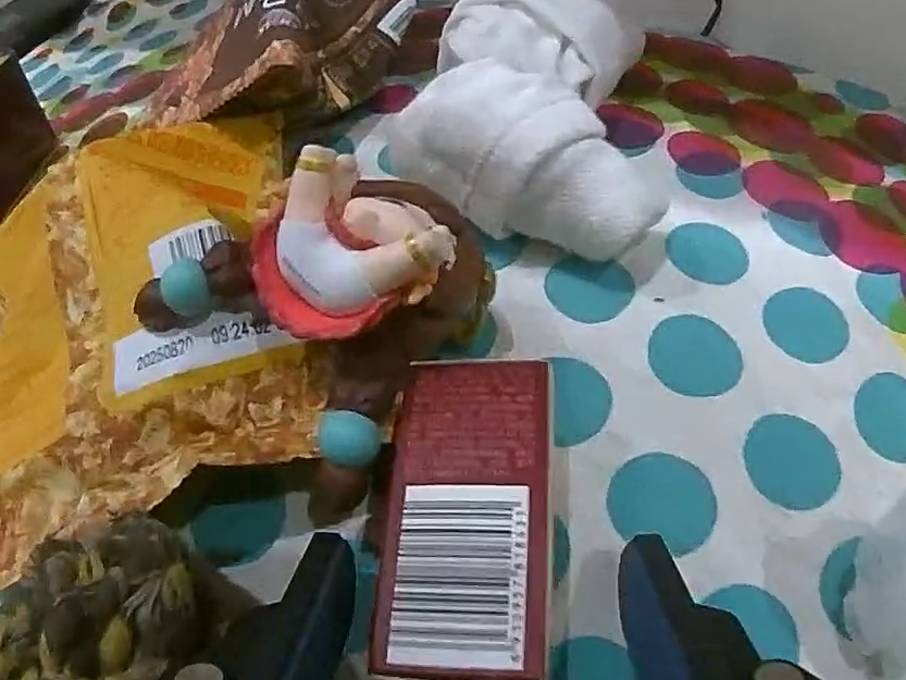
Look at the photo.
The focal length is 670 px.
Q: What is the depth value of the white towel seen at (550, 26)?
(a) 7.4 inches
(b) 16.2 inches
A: a
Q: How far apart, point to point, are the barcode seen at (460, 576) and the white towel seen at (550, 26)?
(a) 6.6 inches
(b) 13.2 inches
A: a
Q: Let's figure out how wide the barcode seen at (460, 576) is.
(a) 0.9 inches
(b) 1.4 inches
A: a
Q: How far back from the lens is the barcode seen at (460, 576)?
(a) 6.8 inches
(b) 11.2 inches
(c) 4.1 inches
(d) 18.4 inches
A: c
